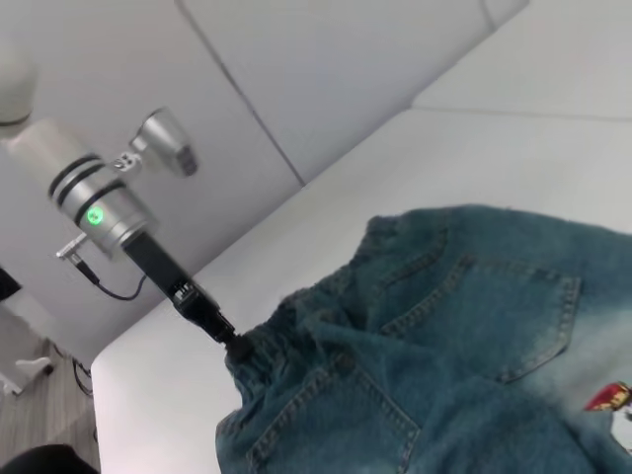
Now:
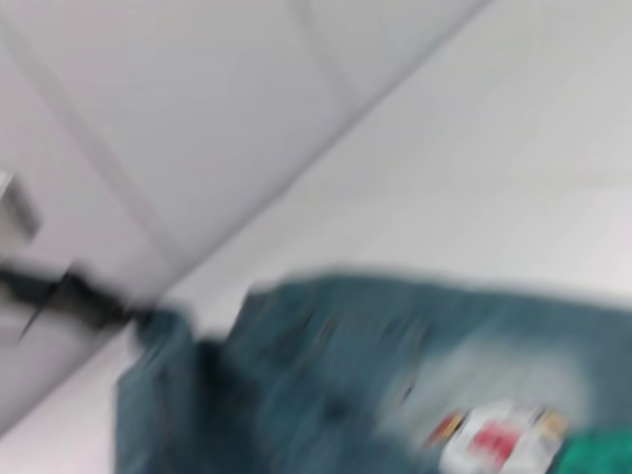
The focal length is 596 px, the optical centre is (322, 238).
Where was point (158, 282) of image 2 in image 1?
[273, 192]
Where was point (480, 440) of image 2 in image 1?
out of view
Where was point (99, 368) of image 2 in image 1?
[219, 274]
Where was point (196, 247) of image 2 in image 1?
[310, 158]
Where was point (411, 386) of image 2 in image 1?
[564, 346]
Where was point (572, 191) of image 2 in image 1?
out of view
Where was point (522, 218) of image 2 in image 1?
out of view
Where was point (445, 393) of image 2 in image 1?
[607, 360]
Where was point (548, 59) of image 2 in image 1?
out of view
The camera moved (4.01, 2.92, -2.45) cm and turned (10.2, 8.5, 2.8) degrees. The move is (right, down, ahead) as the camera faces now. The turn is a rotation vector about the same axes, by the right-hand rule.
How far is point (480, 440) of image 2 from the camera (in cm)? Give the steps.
Same point in image 1: out of view, so can't triangulate
Depth by eye ≈ 33.1 cm
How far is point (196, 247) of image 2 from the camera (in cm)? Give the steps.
Same point in image 1: (310, 158)
Lens distortion: small
With the camera's turn undone = (310, 158) rotated by (-10.2, -8.5, -2.8) degrees = (220, 267)
Disparity in x = 220 - 196 = 24 px
Pixels from centre = 220 - 322 = -102 px
Depth = (focal length * move right - pixels from centre * move ahead) / disparity = (596 * 4.01 - (-102) * (-2.45)) / 24 = (2389.96 - 249.9) / 24 = 2140.06 / 24 = 89.2 cm
